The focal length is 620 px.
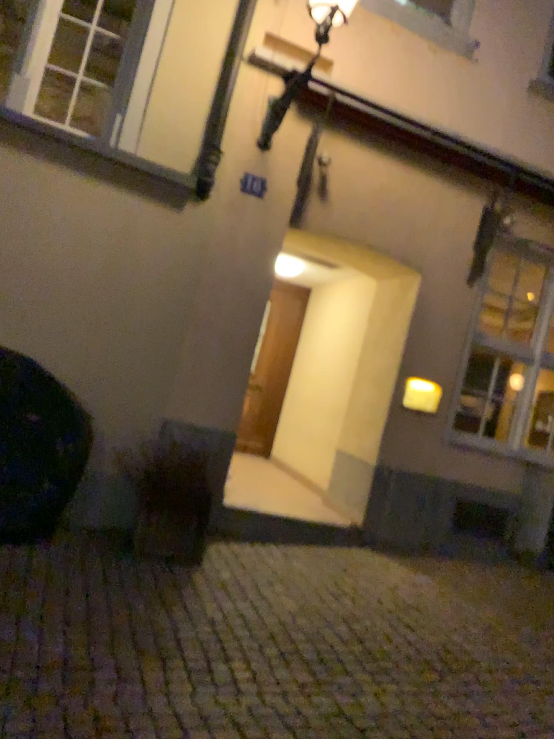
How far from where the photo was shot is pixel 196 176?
4.93m

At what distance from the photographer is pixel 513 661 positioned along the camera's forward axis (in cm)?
369

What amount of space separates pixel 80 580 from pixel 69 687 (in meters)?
1.15

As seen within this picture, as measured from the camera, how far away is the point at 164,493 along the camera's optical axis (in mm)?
4520

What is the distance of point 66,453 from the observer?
4352 mm

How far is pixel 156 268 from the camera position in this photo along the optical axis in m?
4.93

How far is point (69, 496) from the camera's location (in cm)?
447

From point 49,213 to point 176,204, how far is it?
0.96 metres

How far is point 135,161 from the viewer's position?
190 inches

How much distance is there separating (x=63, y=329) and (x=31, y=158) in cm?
127

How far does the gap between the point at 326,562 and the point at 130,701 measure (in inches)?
93.3

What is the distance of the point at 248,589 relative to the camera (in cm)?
399

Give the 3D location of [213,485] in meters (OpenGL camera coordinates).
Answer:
(-0.46, -0.91, -4.58)

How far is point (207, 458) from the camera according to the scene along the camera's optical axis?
4.57 meters

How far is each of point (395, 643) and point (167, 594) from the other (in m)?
1.37

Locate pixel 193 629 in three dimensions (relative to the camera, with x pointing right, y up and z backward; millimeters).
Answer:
(-445, -1441, -3340)

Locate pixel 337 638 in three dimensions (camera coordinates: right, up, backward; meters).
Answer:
(0.35, -1.56, -3.51)
